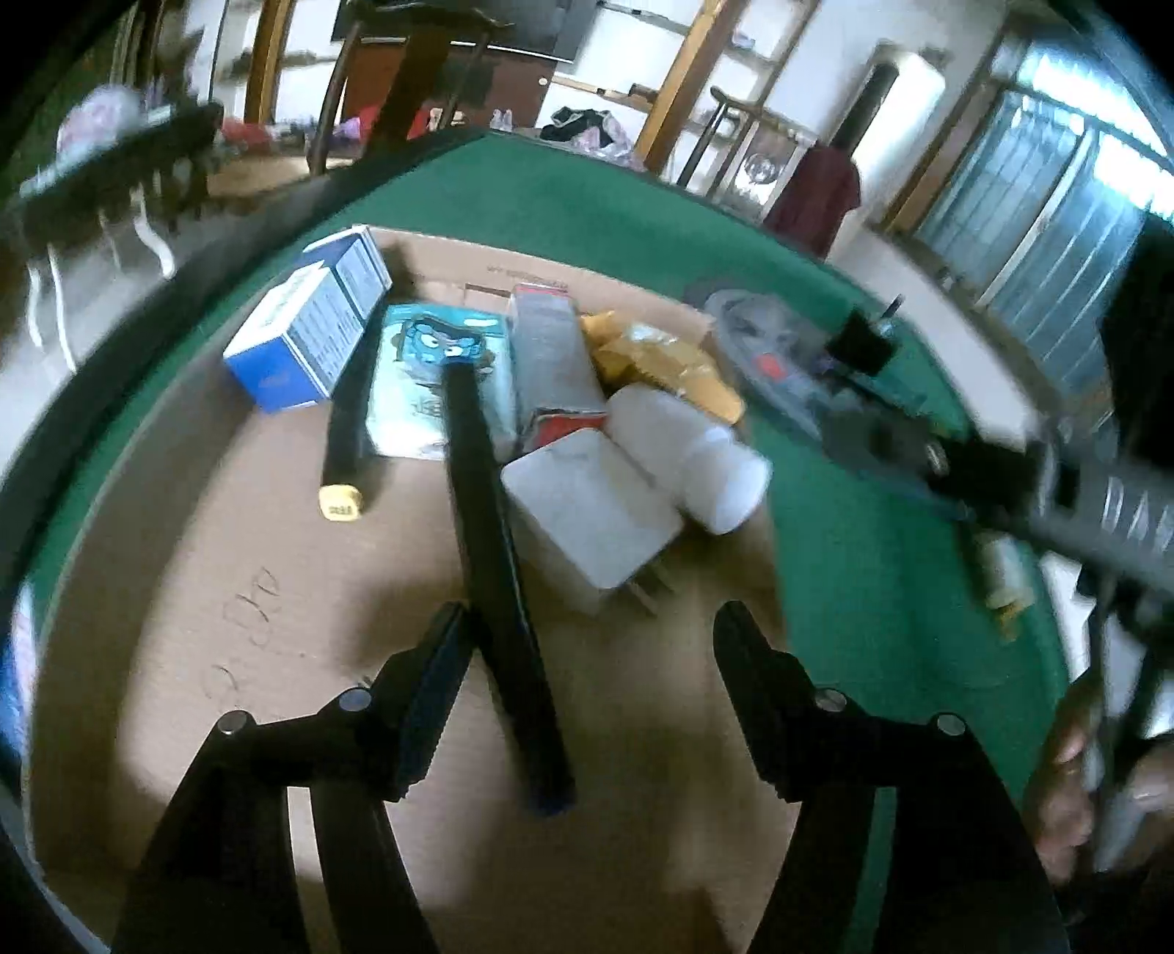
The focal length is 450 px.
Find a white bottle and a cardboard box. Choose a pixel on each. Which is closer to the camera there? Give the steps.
White bottle: pixel (690, 455), depth ≈ 15.7 cm
Cardboard box: pixel (210, 591), depth ≈ 10.4 cm
Depths: 10.4 < 15.7
Closer: cardboard box
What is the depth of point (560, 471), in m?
0.148
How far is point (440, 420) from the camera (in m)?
0.154
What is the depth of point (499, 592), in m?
0.123
